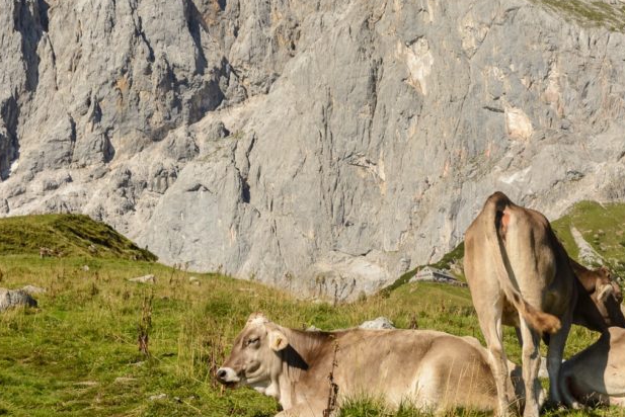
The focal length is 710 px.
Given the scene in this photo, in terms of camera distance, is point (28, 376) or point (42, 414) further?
point (28, 376)

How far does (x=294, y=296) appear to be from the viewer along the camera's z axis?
27.2 meters

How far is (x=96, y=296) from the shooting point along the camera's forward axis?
24.9 meters

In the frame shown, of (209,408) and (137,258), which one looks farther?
(137,258)

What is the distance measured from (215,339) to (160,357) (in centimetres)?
133

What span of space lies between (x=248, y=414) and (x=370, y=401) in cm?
251

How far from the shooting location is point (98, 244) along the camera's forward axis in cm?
5364

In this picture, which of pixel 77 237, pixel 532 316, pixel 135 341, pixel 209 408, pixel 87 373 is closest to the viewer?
pixel 532 316

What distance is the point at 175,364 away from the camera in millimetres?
15729

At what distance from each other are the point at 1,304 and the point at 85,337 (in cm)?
409

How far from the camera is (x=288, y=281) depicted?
99.6 feet

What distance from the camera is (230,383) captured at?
40.5ft

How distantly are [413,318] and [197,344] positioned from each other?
6.49 metres

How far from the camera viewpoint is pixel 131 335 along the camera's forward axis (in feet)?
63.4

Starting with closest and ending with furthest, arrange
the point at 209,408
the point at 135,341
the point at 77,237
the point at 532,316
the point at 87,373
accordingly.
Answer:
the point at 532,316 → the point at 209,408 → the point at 87,373 → the point at 135,341 → the point at 77,237

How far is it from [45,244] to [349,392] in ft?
131

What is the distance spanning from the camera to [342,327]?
20.7 meters

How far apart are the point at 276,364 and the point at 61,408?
3.97m

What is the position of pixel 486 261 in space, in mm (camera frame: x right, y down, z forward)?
(2865, 881, 11485)

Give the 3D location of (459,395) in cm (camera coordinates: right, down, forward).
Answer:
(229, 292, 1092)

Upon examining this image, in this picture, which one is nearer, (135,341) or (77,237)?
(135,341)

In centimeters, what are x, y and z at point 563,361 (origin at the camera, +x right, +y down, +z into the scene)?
(459, 281, 1274)

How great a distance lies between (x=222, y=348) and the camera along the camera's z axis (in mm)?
16771
